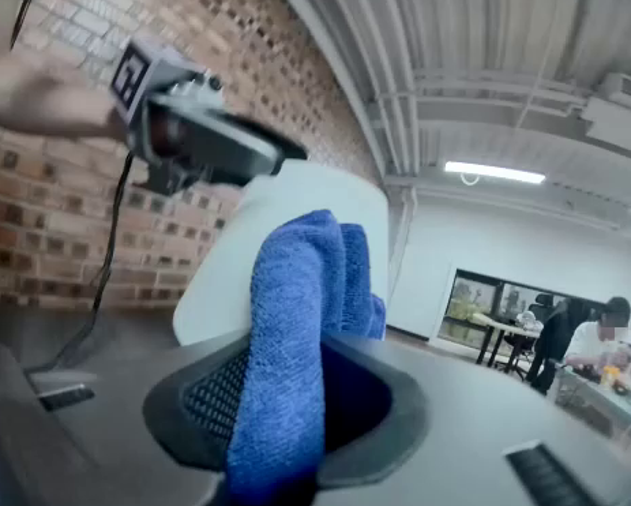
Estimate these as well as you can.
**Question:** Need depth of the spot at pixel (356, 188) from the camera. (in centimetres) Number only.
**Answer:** 17.2

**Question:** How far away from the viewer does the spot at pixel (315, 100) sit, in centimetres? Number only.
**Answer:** 110.6

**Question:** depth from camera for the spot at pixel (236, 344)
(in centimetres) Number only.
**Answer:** 8.3

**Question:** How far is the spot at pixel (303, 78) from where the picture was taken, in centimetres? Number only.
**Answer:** 95.6

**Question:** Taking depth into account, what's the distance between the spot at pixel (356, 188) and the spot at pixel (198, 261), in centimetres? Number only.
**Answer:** 72.5

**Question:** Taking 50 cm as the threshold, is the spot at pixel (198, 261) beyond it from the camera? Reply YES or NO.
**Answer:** YES

